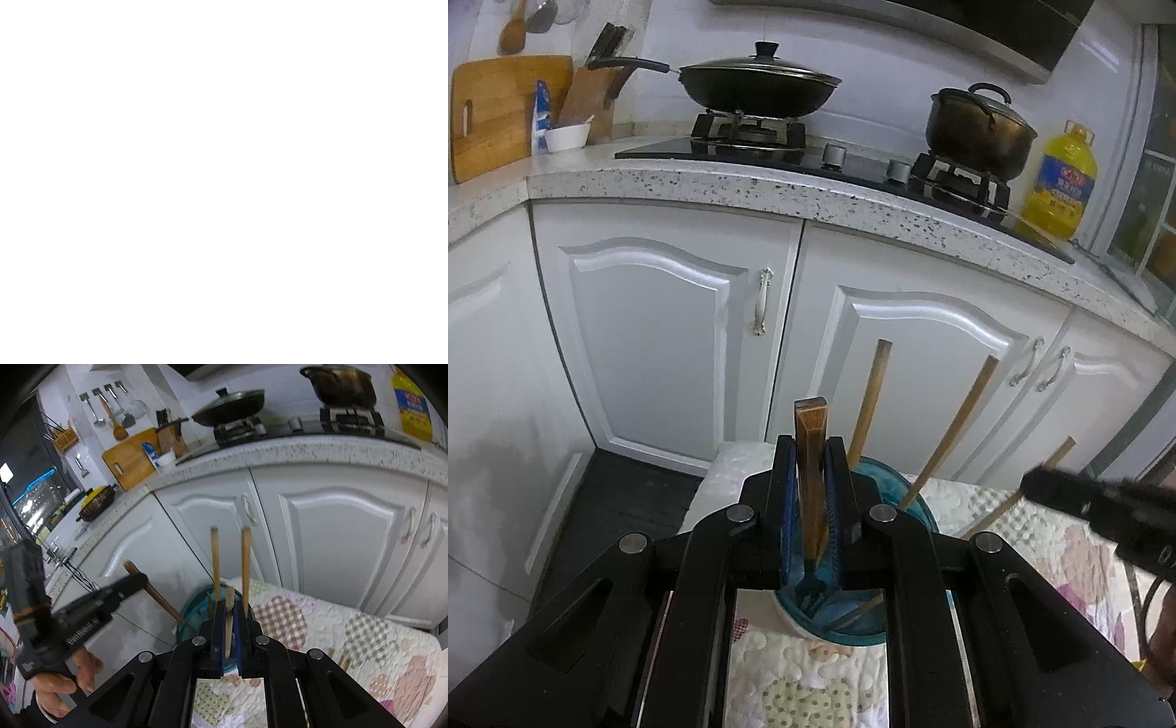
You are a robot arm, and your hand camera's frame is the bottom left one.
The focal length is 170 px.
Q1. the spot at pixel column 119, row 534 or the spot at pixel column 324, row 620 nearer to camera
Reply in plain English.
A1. The spot at pixel column 324, row 620, by the look of it.

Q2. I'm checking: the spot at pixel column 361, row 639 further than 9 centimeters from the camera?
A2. yes

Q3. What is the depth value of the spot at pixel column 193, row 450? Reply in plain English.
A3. The camera is 82.3 centimeters from the spot at pixel column 193, row 450.

